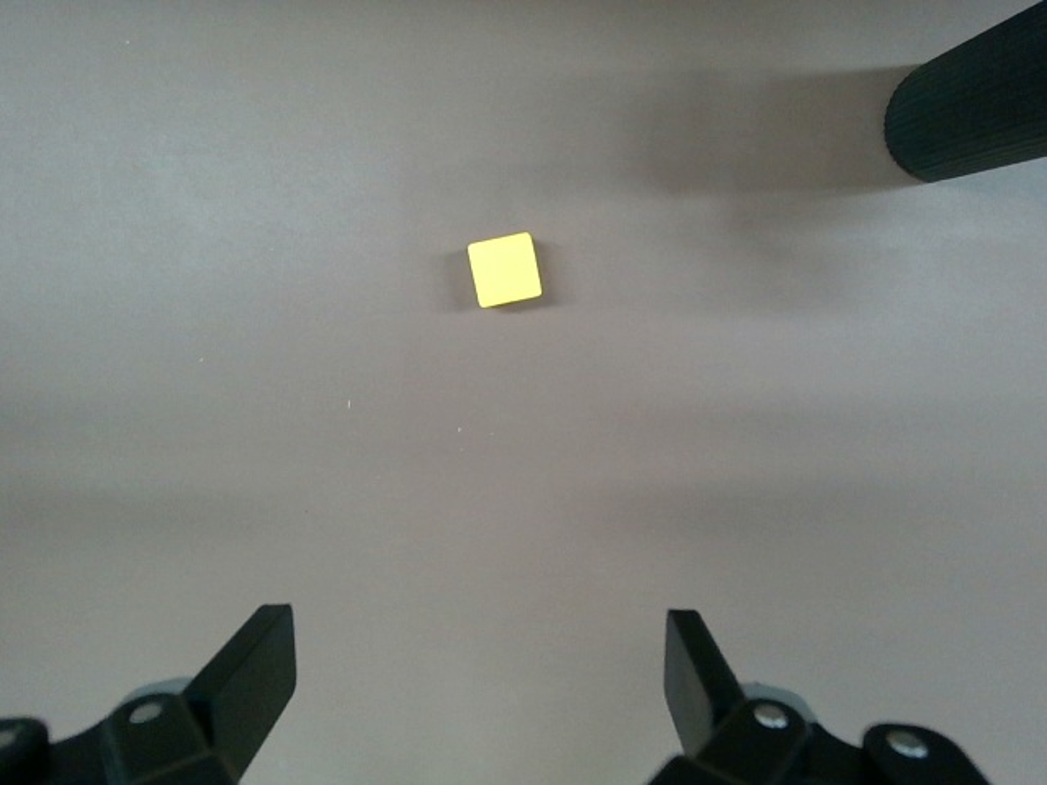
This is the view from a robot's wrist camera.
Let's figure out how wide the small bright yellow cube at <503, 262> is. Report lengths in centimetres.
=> 5 cm
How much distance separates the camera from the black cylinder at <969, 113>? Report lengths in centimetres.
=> 42 cm
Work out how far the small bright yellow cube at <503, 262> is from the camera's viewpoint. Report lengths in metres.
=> 0.49 m
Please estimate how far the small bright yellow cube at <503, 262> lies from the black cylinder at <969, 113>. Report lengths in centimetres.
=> 33 cm
